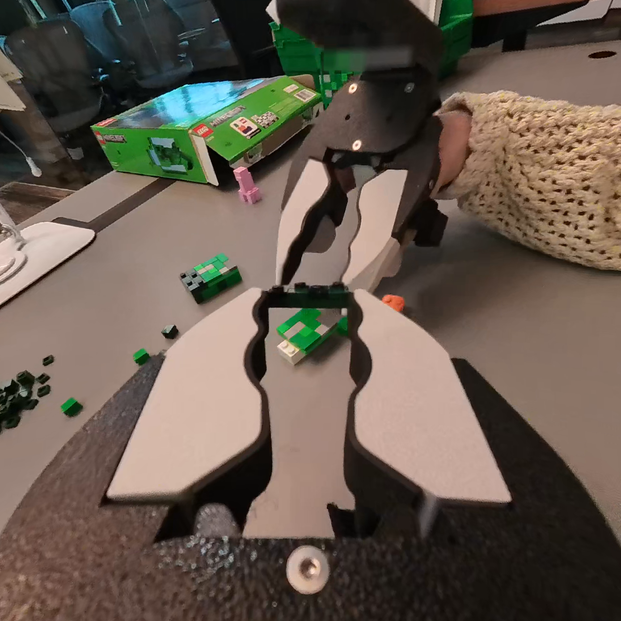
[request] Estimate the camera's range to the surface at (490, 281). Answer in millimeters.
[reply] Approximately 278 millimeters.
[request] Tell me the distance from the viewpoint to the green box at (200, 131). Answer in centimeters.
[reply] It's roughly 47.7 centimeters from the lens.
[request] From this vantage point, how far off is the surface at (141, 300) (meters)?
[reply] I'd estimate 0.350 meters.
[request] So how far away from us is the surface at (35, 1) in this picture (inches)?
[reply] Looks like 159.7 inches.
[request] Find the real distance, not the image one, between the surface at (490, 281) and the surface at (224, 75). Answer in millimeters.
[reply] Around 3641 millimeters.
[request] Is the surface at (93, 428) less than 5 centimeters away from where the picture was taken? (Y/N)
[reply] N
